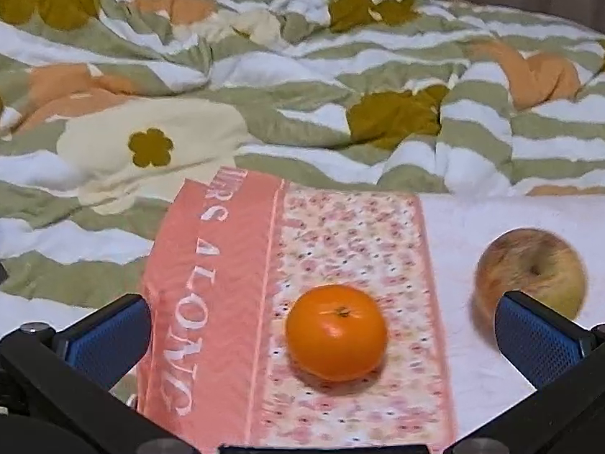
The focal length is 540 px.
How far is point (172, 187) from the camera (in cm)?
71.0
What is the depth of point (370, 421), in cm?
27.8
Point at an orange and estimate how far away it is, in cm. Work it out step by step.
Pixel: (337, 332)
Edges: (284, 338), (388, 331)
Span in pixels = √((388 - 284)² + (338 - 331)²) = 104 px
True span ≈ 5.9 cm
Distance = focal length · true span / span in pixels = 540 · 5.9 / 104 = 30.6 cm
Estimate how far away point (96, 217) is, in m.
0.67
